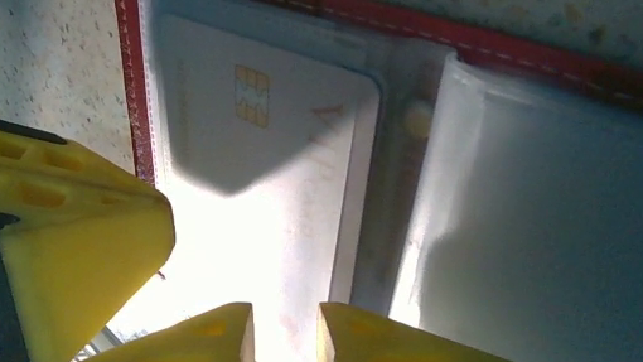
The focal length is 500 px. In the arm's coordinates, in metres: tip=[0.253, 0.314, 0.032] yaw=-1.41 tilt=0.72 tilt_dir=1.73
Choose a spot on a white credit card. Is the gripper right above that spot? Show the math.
White credit card: at (264, 129)
Where the gripper would land: (327, 288)
Error right in the image ≈ -0.015 m
Error up in the image ≈ 0.032 m
Image right, in the arm's axes = (cos(yaw), sin(yaw)) = (cos(-1.41), sin(-1.41)) = (0.160, -0.987)
Image up, in the arm's axes = (-sin(yaw), cos(yaw)) = (0.987, 0.160)
Move = error right × image right + error up × image up = -0.015 × (0.160, -0.987) + 0.032 × (0.987, 0.160) = (0.029, 0.020) m
New position = tip + move = (0.253, 0.314) + (0.029, 0.020) = (0.282, 0.334) m
Distance to move = √(0.029² + 0.020²) = 0.035 m
Lined up (within 0.02 m)? 0.035 ≥ 0.02, so no
